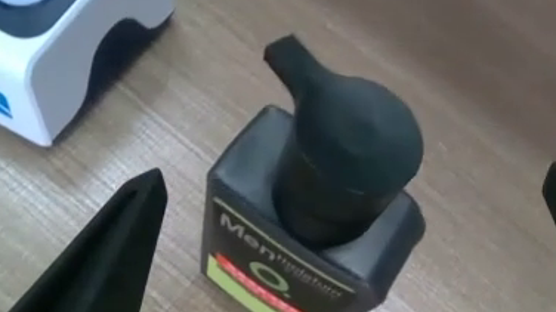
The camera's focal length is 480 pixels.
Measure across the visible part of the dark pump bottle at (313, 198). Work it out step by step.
Actual size ~ 6.5 cm
Edge pixels: (226, 149), (409, 252)
Size in the image = sqrt((409 - 226)**2 + (252 - 149)**2) = 210 px
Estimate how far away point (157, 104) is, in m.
0.244
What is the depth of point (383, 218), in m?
0.150
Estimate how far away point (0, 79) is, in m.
0.193
